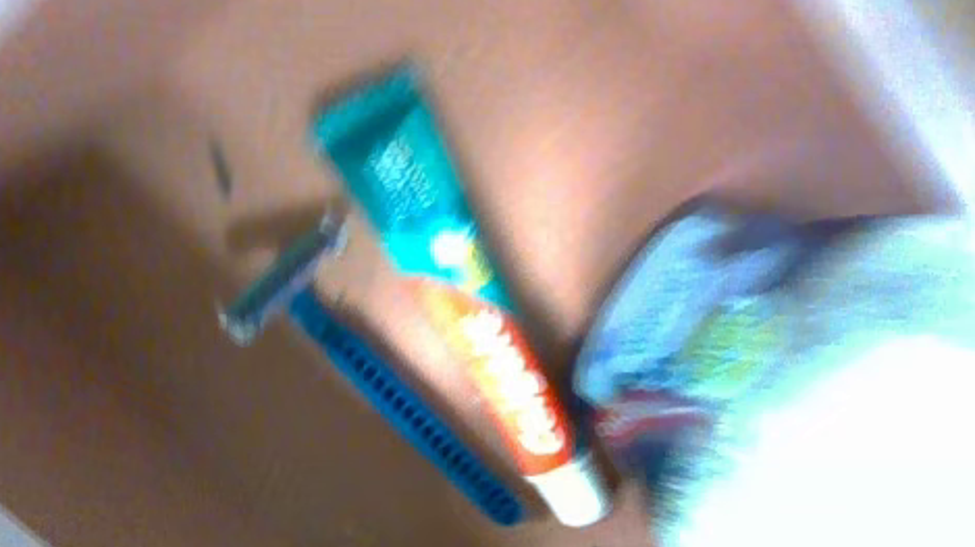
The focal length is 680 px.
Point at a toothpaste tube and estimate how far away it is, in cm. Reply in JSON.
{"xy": [375, 129], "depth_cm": 19.2}
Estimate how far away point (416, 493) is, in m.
0.233
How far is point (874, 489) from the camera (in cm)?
10.0
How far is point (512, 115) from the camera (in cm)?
20.2
